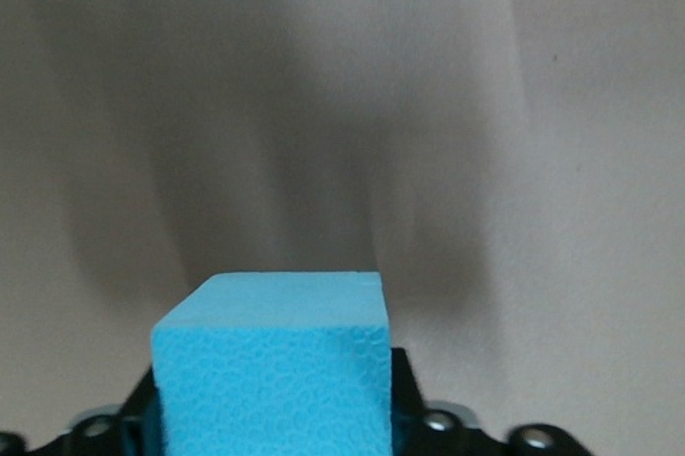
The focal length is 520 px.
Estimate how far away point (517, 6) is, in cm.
17.1
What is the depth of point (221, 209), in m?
0.185
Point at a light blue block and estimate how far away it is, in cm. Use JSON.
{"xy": [271, 362], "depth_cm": 12.6}
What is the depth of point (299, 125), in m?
0.181
